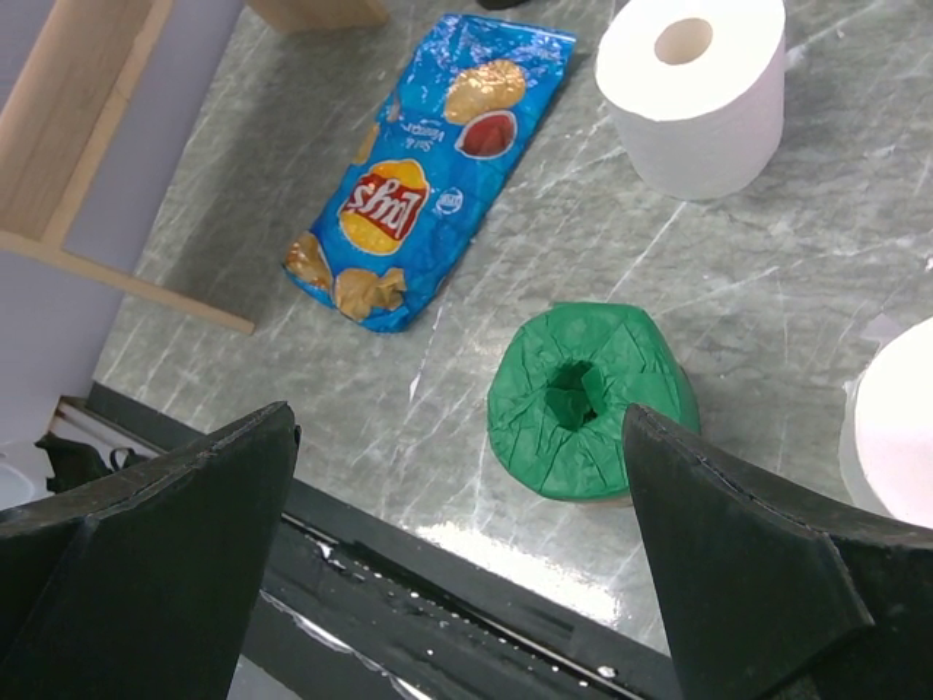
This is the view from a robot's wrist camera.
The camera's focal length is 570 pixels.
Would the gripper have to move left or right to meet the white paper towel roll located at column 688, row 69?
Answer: From what I can see, right.
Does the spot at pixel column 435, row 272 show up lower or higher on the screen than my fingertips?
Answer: The spot at pixel column 435, row 272 is higher in the frame.
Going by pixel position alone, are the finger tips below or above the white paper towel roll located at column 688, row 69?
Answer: In the shot, the finger tips are below the white paper towel roll located at column 688, row 69.
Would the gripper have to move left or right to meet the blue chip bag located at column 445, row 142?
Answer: From what I can see, left.
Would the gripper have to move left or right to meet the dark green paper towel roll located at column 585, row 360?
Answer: From what I can see, right.
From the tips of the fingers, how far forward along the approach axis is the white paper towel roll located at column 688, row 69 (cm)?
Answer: Something like 26.9cm.
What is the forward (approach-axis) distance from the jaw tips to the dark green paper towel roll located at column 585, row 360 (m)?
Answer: Still 0.116m.
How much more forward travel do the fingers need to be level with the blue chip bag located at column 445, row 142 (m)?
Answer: The blue chip bag located at column 445, row 142 is 0.401m ahead.
